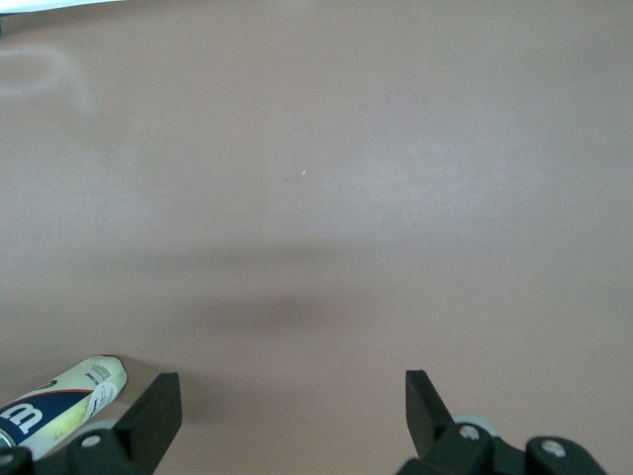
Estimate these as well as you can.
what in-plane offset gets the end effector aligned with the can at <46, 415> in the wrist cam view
Left: 29.4 centimeters; down: 16.8 centimeters

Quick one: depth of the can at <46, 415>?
Around 42.8 centimeters

